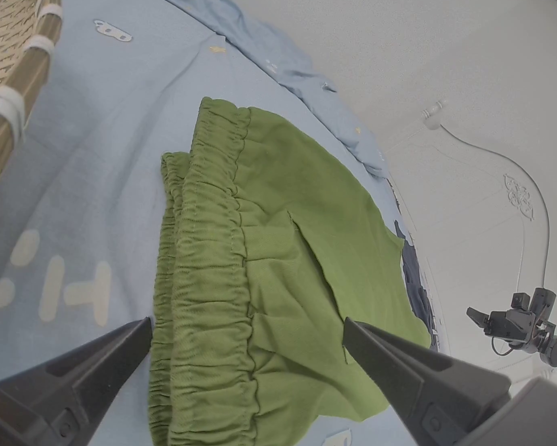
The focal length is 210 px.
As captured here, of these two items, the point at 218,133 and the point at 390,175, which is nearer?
the point at 218,133

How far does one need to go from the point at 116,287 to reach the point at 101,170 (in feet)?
0.21

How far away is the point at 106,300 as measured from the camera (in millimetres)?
67

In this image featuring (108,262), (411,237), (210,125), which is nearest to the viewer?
(108,262)

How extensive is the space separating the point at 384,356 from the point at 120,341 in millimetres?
97

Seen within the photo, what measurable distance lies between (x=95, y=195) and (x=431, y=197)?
120.0 cm

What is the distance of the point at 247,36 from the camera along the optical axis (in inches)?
14.76

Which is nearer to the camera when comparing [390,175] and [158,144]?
[158,144]

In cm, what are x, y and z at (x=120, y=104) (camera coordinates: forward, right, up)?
(10.8, -10.8, 8.4)

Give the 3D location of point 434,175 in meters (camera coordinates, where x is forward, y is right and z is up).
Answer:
(0.940, 0.802, 0.234)

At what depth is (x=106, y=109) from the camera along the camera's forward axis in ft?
0.32

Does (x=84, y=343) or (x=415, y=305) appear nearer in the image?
(x=84, y=343)

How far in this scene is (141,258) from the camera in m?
0.09

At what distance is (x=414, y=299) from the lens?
496mm

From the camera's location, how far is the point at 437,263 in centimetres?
81.1

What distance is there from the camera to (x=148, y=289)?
3.32 inches

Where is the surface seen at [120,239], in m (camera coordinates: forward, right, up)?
(0.082, -0.075, -0.008)

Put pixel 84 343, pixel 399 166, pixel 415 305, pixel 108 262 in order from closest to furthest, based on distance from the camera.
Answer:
pixel 84 343 < pixel 108 262 < pixel 415 305 < pixel 399 166

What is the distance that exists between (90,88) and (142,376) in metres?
0.18

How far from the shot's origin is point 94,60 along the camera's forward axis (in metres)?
0.10

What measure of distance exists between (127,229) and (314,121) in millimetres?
509

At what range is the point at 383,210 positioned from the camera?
661mm

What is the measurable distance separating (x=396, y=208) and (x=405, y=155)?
427mm
